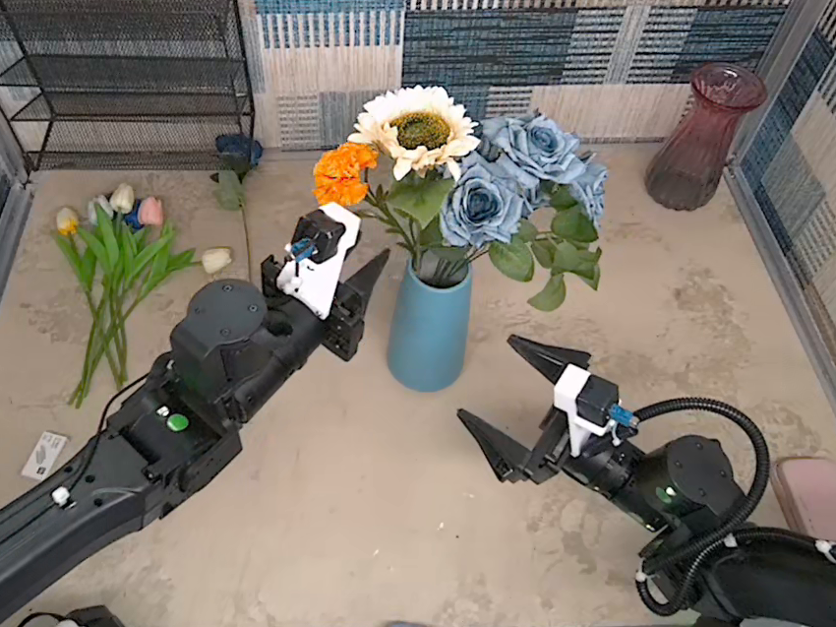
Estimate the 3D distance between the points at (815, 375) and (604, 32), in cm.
55.9
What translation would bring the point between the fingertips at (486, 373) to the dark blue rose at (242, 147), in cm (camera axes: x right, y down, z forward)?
-30.6, -27.1, 43.0
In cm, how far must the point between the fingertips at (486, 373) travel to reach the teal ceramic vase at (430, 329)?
11.3
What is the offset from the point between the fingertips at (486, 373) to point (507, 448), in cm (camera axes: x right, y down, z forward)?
0.8, 5.7, -6.1
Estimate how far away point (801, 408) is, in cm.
95.6
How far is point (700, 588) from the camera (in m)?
0.638
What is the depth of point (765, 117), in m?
1.208
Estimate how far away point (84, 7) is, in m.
1.057
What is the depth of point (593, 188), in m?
0.709
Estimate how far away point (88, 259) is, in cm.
108.5
